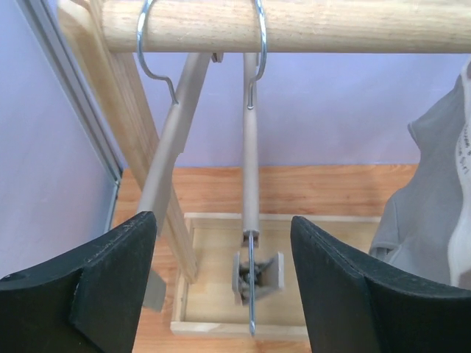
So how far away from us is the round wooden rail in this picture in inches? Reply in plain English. Relative to the camera, the round wooden rail sits at a depth of 6.4 inches.
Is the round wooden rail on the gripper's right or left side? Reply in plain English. With respect to the fingers, the round wooden rail is located on the right.
